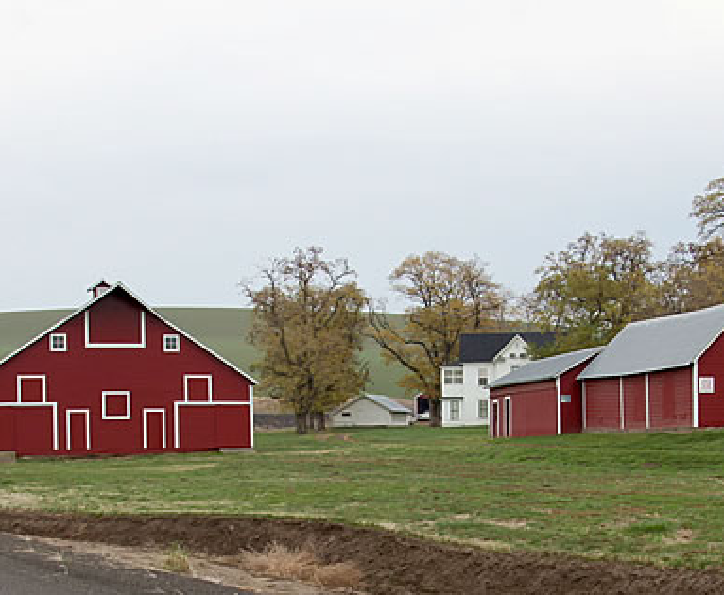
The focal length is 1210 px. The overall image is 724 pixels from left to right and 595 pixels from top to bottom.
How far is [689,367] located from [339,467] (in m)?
18.0

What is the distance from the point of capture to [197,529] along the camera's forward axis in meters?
20.5

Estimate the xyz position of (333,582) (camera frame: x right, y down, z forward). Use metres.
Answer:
(-0.37, 3.69, 15.57)

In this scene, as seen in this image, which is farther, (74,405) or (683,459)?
(74,405)

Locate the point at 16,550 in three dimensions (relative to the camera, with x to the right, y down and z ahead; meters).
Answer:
(-5.21, 3.82, 18.13)

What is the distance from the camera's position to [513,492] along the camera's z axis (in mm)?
24375

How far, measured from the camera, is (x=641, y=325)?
187 feet

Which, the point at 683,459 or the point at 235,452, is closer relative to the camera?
the point at 683,459

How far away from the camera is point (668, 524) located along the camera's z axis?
17203 millimetres

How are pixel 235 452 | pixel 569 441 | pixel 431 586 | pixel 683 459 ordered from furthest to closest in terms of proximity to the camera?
pixel 235 452, pixel 569 441, pixel 683 459, pixel 431 586

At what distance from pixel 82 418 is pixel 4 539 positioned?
114 ft

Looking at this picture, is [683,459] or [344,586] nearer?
[344,586]

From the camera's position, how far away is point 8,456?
172 feet

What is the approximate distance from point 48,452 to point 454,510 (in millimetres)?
36317

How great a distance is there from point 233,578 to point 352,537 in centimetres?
282

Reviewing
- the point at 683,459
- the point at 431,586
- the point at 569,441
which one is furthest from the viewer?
the point at 569,441

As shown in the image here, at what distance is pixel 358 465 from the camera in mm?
37686

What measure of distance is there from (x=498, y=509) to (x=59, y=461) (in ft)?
109

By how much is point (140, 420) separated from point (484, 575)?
139ft

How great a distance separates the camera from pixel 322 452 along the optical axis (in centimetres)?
5173

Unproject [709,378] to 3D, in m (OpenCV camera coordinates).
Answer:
(13.77, 3.23, 48.13)

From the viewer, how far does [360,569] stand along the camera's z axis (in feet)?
53.6

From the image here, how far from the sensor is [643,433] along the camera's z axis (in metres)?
47.5
